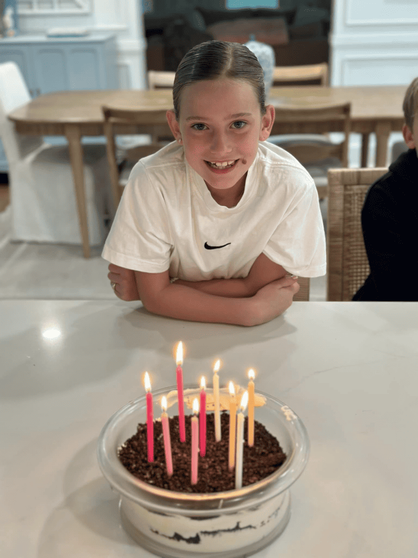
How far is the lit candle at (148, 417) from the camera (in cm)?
57.8
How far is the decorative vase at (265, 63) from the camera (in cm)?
275.4
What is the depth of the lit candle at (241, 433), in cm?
52.9
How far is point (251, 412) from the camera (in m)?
0.593
